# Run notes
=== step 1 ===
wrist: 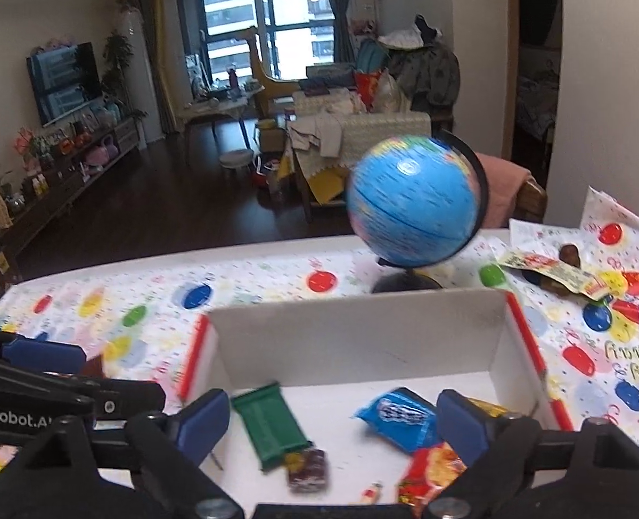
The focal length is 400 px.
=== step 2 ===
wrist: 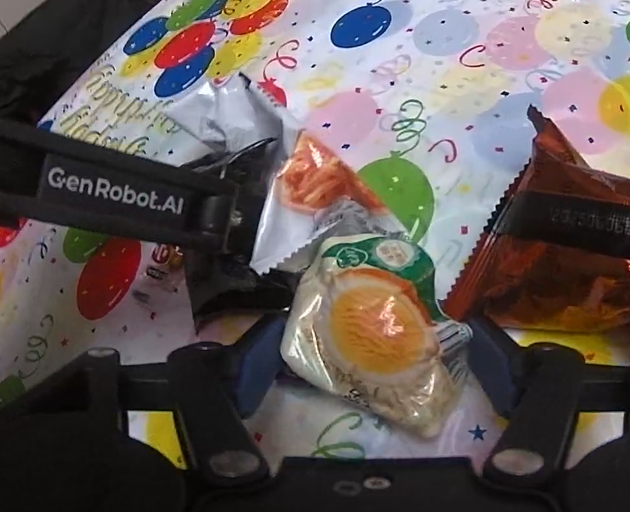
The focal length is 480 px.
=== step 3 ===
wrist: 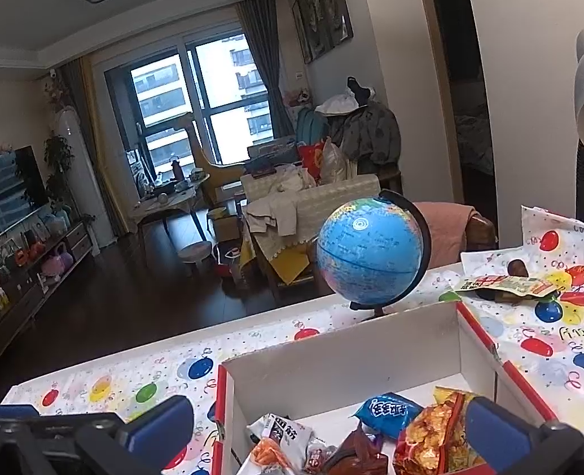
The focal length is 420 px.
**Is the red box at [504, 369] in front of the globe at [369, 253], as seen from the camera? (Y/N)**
Y

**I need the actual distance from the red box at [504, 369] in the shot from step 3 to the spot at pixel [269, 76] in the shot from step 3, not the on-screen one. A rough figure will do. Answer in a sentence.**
They're about 485 cm apart.

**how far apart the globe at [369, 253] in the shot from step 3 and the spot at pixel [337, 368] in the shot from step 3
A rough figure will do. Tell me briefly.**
About 14 cm, straight-line.

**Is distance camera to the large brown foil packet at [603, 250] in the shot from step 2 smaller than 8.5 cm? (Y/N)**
N

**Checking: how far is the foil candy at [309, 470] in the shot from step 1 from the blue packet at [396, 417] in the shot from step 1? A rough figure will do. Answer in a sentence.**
They're about 9 cm apart.

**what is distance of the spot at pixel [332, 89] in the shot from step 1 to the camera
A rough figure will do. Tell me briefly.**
Estimated at 264 cm.

